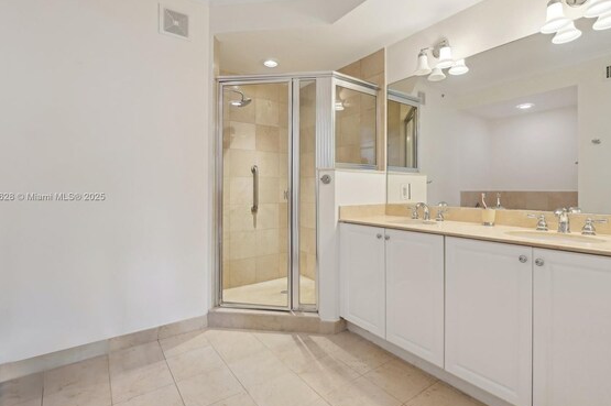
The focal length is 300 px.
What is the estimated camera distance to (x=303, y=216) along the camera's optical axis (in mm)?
2517

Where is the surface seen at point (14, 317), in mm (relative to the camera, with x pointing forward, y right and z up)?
(1825, -1698, -669)

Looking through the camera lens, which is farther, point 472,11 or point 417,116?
point 417,116

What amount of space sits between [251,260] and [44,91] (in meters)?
2.06

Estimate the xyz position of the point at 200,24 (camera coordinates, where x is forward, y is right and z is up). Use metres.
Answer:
(2.35, -0.82, 1.41)

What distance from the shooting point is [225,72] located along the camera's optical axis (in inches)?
122

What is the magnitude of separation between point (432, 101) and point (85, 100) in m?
2.46

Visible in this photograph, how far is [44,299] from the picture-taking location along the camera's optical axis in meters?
1.89

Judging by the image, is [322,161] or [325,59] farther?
[325,59]

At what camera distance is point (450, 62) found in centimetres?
211

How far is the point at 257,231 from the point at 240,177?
0.58m

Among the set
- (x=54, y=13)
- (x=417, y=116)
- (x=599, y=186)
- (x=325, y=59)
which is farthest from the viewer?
(x=325, y=59)

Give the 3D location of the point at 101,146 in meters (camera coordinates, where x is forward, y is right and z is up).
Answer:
(2.02, -1.34, 0.37)

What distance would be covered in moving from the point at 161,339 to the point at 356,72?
2.84 meters

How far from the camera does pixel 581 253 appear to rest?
1.12 metres

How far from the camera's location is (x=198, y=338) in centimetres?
228

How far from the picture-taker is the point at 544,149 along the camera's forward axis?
174 cm

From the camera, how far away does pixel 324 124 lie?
8.08ft

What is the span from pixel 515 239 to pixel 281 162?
1.93 m

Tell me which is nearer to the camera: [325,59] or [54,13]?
[54,13]

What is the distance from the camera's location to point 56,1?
1.87m

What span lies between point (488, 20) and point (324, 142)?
54.8 inches

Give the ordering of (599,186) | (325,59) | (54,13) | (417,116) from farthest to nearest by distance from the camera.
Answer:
(325,59) > (417,116) > (54,13) > (599,186)
